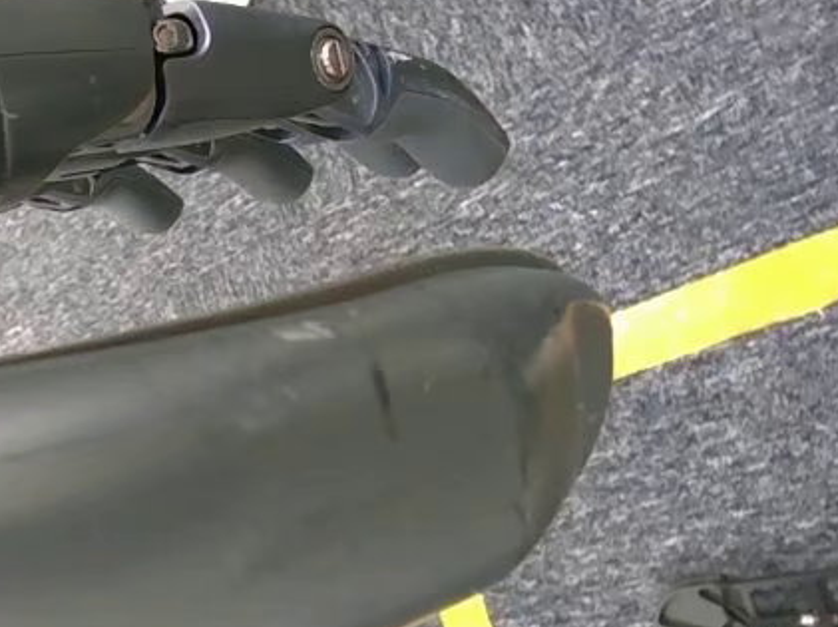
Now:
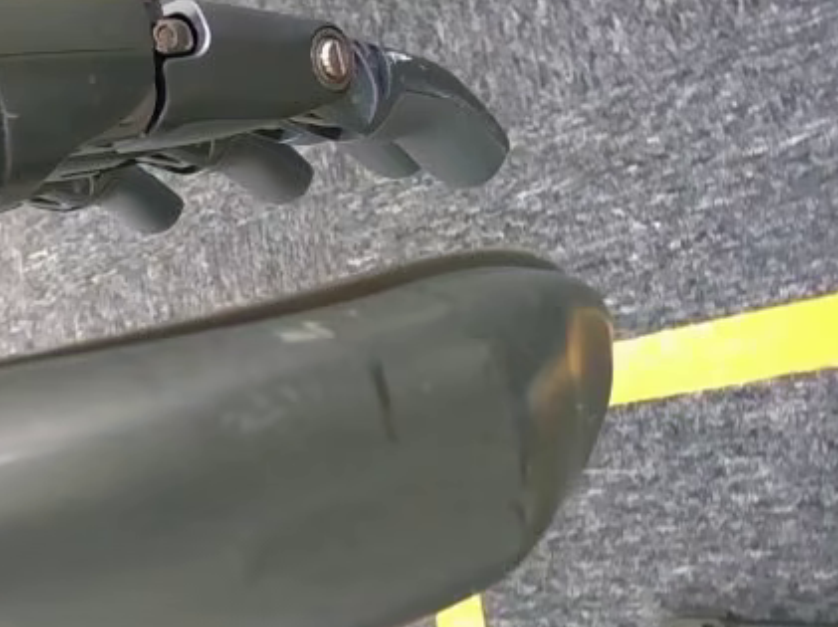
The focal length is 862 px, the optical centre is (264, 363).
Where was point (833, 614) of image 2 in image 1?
[821, 560]
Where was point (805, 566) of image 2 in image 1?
[787, 518]
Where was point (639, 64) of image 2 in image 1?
[554, 66]
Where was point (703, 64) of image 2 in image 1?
[612, 57]
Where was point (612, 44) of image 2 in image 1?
[525, 51]
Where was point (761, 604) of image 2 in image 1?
[752, 562]
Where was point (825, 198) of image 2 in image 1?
[744, 163]
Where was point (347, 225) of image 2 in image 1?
[304, 258]
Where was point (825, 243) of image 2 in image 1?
[752, 206]
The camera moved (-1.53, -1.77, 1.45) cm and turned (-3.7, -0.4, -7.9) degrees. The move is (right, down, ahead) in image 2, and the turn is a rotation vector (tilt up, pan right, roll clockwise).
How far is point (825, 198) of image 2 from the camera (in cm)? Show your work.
Same point in image 1: (744, 163)
Lens distortion: small
With the camera's turn undone = (744, 163) rotated by (3.7, 0.4, 7.9) degrees = (786, 173)
Disparity in x = 786 - 825 = -39 px
Pixels from centre = 786 - 264 = 522 px
Depth = (focal length * move right - pixels from centre * move ahead) / disparity = (862 * (-1.53) - 522 * 1.45) / (-39) = (-1318.86 - 756.9) / (-39) = -2075.76 / (-39) = 53.2 cm
